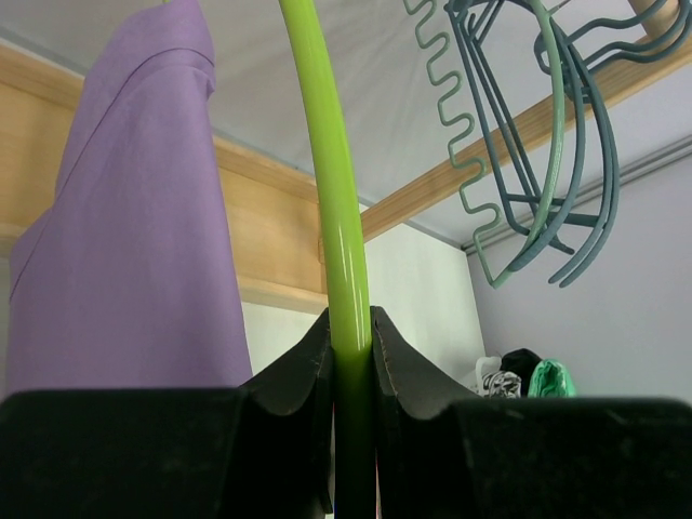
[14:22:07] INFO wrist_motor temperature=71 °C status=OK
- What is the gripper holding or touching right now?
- A shiny lime-green curved rod
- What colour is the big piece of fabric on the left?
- Light purple
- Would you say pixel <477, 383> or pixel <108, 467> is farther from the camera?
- Pixel <477, 383>
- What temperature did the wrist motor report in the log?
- The wrist motor reported a temperature of 71 °C.
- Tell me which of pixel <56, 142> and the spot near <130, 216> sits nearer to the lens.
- The spot near <130, 216>
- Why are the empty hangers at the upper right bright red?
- They aren't red; they are muted blue-grey and green.
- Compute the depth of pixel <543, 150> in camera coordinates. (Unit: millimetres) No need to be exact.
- 854 mm
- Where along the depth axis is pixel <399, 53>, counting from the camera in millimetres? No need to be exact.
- 633 mm
